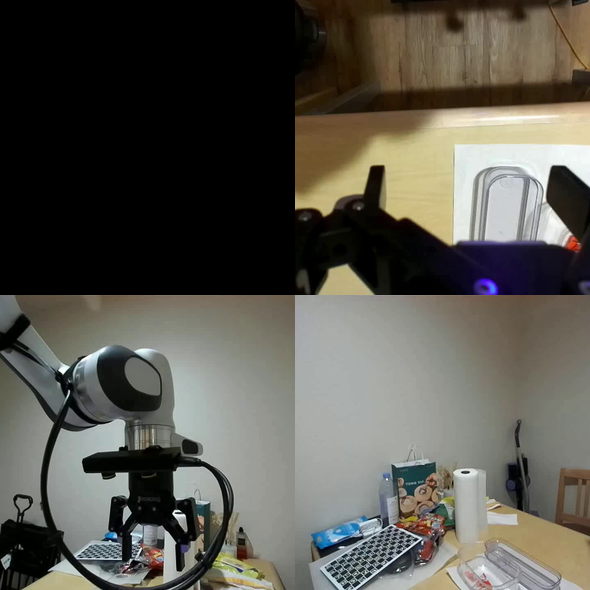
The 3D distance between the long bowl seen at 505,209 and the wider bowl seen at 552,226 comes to 8.6 cm.
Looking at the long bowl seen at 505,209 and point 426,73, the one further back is point 426,73.
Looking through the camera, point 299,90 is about 125.5 cm away.
